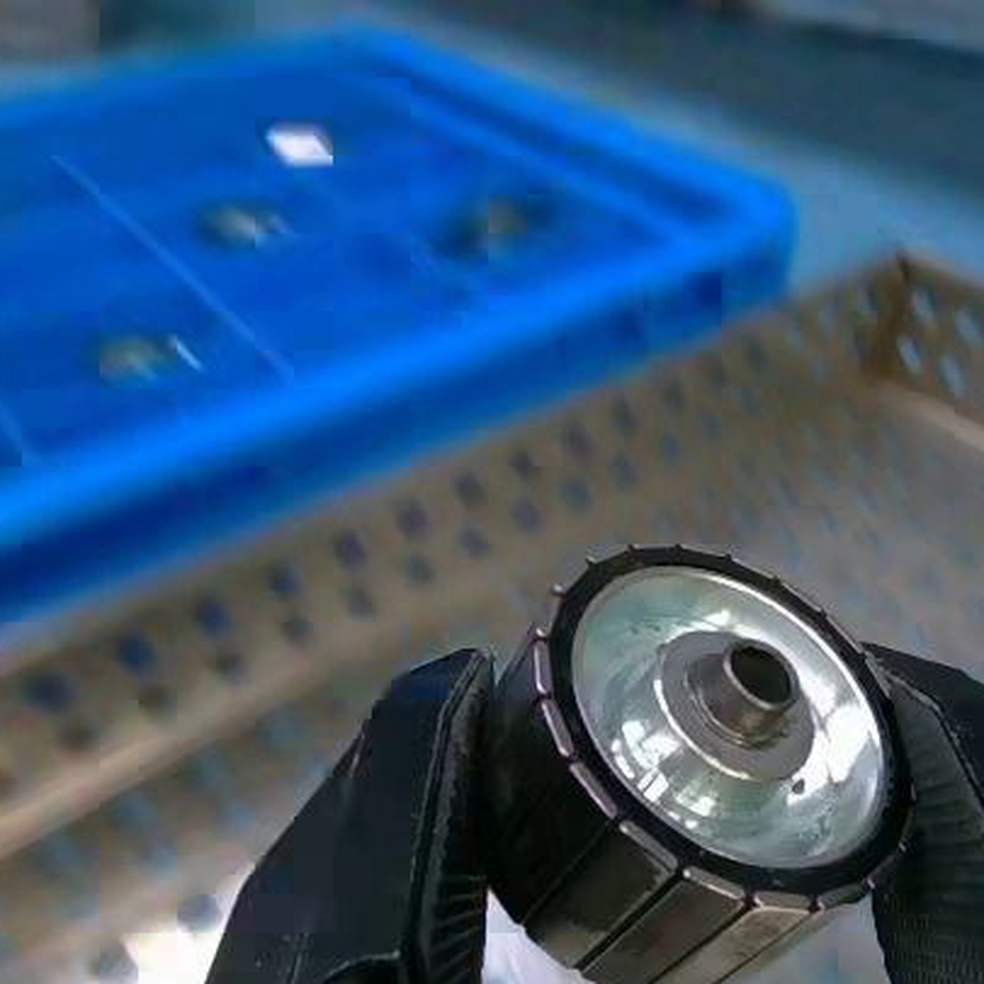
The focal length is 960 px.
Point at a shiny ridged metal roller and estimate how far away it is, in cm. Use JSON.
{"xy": [698, 778], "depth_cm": 7.5}
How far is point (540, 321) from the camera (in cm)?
19.7
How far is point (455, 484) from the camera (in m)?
0.202
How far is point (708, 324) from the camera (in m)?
0.230
